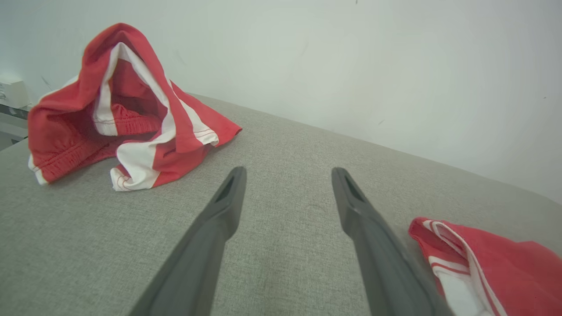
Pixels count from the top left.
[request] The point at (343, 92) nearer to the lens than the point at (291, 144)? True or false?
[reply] false
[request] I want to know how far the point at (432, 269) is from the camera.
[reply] 0.187 m
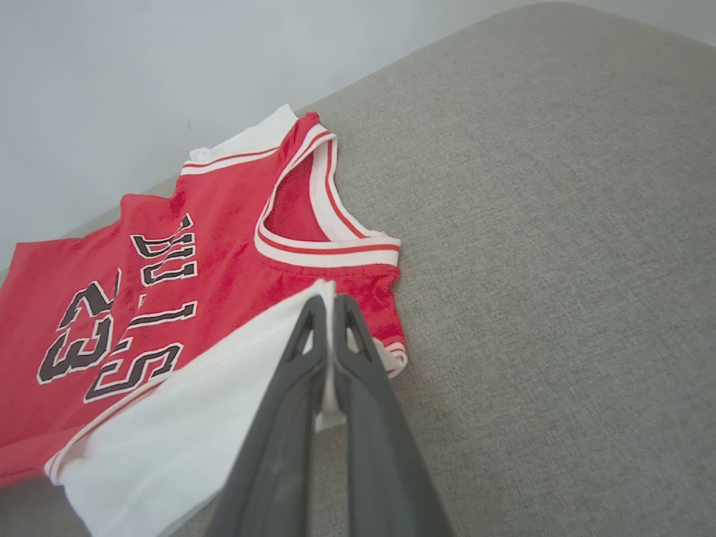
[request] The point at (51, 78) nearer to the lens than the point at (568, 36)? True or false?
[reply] false
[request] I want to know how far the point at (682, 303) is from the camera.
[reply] 0.159 m
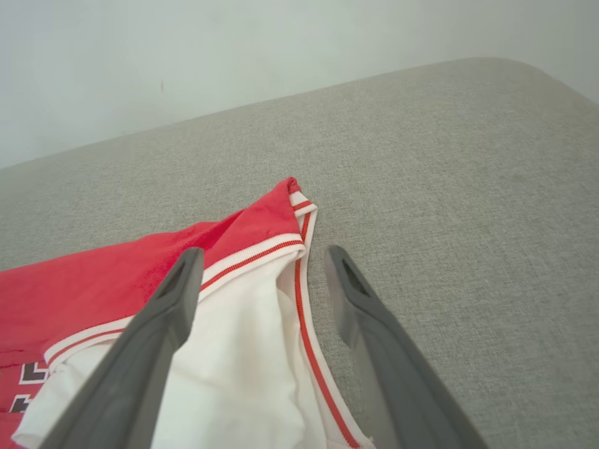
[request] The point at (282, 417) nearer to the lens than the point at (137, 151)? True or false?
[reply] true
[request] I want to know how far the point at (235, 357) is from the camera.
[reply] 0.145 m
